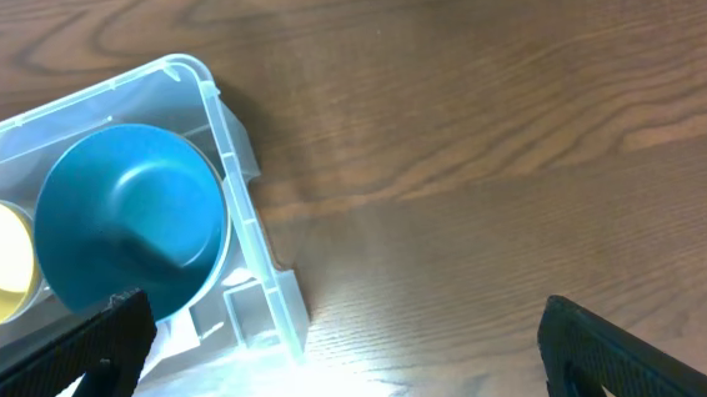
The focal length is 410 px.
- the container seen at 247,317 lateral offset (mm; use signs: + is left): +95
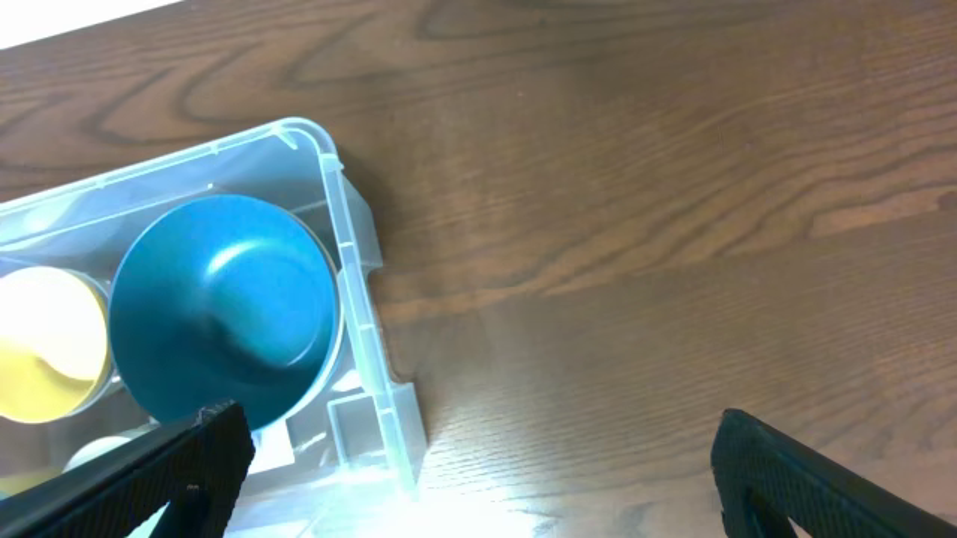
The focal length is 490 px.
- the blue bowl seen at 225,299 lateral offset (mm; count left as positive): +206
